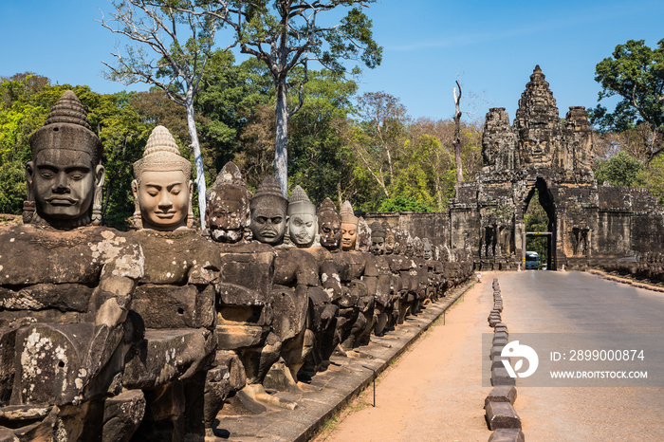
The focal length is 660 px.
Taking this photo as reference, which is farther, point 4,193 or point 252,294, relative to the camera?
point 4,193

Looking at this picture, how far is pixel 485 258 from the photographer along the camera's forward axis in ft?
152

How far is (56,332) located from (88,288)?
711 millimetres

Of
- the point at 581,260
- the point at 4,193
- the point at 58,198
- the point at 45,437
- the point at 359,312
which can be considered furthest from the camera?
the point at 581,260

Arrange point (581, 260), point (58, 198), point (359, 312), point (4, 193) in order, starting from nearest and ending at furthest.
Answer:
point (58, 198)
point (359, 312)
point (4, 193)
point (581, 260)

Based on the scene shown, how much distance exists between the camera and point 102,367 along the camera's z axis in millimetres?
3074

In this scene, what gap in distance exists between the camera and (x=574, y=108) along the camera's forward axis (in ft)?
194

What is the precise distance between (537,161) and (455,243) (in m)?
10.7

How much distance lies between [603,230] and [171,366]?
4819cm

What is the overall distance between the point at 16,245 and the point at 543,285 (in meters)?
26.6

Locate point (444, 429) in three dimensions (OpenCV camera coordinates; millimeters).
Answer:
(1061, 1966, 6203)

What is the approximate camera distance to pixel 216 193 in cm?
607

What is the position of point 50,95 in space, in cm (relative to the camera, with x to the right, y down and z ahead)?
(-1255, -561, 2933)

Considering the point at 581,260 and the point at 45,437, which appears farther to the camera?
the point at 581,260

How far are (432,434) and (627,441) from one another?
5.40 feet

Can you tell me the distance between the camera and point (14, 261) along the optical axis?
346 centimetres

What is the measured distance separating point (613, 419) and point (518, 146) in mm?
48334

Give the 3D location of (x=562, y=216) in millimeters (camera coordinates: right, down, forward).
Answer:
(16641, -308, 47344)

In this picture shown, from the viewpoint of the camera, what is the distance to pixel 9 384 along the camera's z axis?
302 centimetres

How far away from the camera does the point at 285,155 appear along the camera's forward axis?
88.3 feet

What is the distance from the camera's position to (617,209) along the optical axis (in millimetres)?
47812

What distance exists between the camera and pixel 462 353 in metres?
10.7

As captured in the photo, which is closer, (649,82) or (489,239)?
(489,239)
